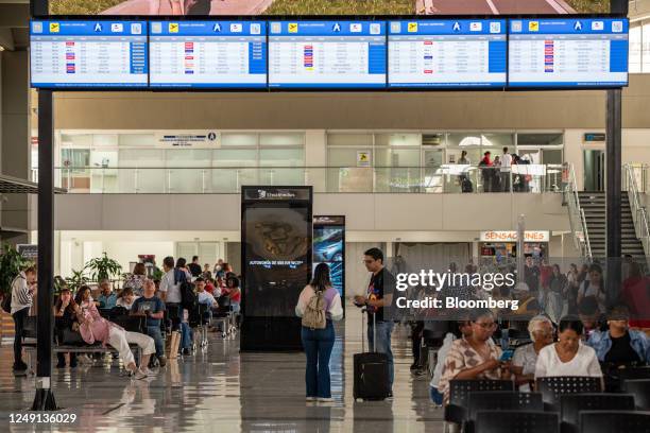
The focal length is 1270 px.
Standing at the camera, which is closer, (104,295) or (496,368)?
(496,368)

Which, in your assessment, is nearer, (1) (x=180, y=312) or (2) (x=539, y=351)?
(2) (x=539, y=351)

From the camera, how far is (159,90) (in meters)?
13.9

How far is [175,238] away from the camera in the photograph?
144 ft

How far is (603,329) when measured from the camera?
46.9 ft

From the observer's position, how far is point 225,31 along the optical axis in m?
13.8

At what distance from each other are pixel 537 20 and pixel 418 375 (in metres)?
7.20

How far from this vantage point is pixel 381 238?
43.6 metres

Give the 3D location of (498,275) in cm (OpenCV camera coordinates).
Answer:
(226, 77, 1659)

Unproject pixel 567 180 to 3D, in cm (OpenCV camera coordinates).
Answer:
(726, -106, 3806)

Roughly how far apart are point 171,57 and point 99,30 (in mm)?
840

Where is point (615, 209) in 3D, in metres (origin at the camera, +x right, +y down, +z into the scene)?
(3.15, -0.07, 13.81)

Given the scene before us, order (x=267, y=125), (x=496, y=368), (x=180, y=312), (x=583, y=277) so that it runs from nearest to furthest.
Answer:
(x=496, y=368) < (x=583, y=277) < (x=180, y=312) < (x=267, y=125)

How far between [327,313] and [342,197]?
24325 mm

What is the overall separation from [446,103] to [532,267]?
27652 millimetres

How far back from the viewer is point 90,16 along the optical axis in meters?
13.9

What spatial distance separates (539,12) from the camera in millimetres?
13844

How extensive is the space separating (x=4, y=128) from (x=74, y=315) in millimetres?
19005

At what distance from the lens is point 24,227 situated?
3734cm

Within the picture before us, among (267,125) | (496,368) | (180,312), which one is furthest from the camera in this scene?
(267,125)

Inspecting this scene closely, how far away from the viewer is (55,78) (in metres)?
13.8

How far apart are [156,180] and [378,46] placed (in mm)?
26847
